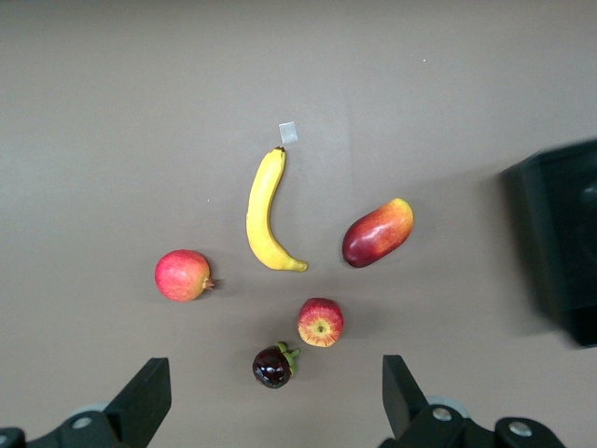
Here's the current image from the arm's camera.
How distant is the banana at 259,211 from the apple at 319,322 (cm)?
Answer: 18.2 cm
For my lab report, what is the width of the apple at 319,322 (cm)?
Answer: 6.7 cm
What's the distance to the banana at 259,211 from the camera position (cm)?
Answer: 53.1 cm
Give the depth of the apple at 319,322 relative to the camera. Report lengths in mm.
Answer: 515 mm
